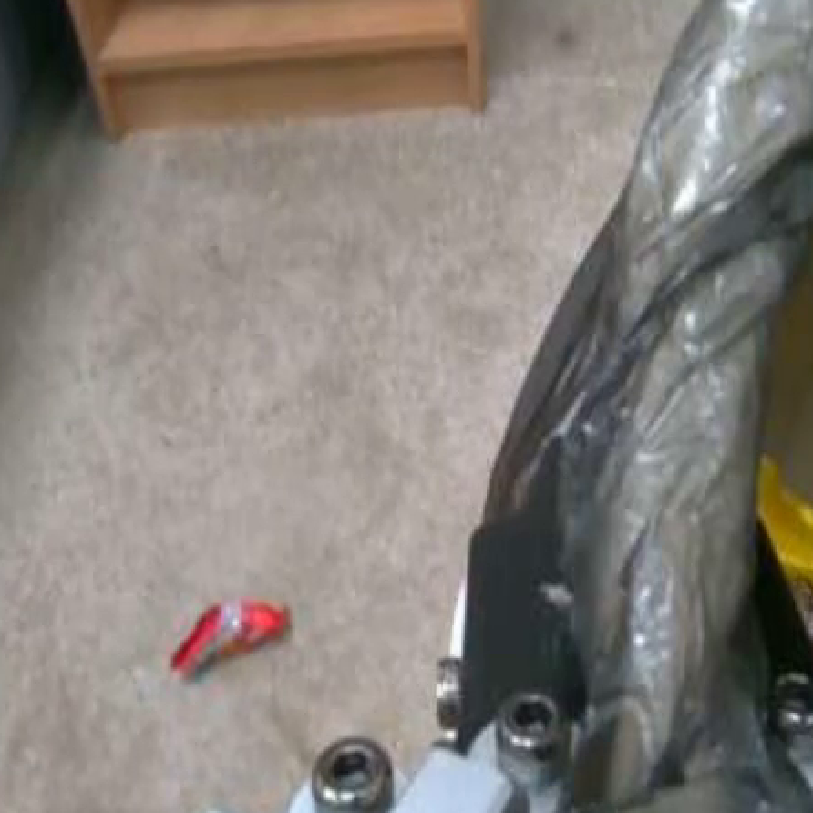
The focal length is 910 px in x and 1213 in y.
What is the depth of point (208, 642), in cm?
58.3
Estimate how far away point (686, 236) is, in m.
0.12
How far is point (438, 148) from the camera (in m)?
0.89
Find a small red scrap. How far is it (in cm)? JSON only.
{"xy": [234, 627], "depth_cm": 58.6}
